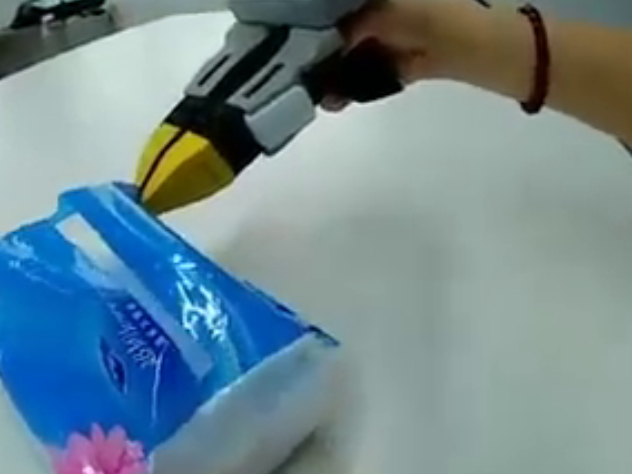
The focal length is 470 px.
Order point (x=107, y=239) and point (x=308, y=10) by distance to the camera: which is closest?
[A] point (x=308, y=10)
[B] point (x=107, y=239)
[B] point (x=107, y=239)

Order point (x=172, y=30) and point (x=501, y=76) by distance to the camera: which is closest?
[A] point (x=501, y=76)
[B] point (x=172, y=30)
[A] point (x=501, y=76)

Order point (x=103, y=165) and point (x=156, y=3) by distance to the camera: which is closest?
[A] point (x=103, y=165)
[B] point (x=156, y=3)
[A] point (x=103, y=165)

